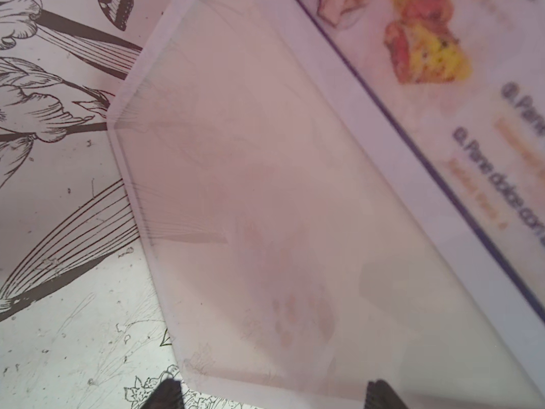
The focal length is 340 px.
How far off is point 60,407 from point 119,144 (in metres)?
0.142

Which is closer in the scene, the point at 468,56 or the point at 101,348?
the point at 468,56

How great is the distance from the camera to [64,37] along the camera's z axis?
0.223 meters

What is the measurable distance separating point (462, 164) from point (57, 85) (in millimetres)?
234

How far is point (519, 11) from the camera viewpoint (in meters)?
0.065

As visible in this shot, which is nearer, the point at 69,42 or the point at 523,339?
the point at 523,339

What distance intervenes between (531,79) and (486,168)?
1.8cm

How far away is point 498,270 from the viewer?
2.99 inches

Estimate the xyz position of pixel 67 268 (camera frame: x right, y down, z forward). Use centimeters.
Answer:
(-11.8, 3.4, 20.0)

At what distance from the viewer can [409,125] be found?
0.277 feet

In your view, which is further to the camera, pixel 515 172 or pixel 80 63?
pixel 80 63

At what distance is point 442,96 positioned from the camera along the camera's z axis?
78 mm

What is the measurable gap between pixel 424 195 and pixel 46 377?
0.687 ft

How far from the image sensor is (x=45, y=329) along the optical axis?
19.0cm

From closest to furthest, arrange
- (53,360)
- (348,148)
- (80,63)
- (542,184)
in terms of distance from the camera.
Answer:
1. (542,184)
2. (348,148)
3. (53,360)
4. (80,63)

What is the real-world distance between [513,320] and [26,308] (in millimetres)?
221

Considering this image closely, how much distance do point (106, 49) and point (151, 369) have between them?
0.646ft

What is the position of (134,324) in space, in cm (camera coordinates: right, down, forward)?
(-8.4, 6.8, 20.8)

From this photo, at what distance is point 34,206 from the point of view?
0.199 metres

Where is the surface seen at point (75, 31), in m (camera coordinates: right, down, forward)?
(-0.129, -0.106, 0.227)

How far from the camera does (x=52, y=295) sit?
0.638ft

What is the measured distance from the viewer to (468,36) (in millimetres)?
72

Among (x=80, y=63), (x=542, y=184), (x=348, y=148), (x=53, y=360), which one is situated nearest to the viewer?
(x=542, y=184)
